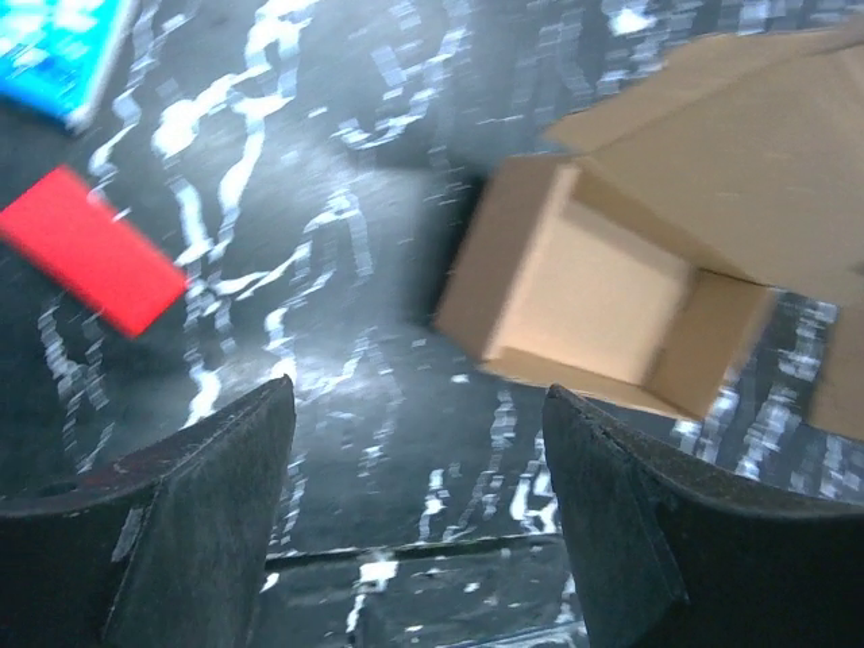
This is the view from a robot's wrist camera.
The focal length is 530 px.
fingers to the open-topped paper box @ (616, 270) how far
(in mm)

Around 205 millimeters.

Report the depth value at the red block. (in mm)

Around 182 millimeters.

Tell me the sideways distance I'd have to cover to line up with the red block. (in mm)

Left by 123 millimeters.

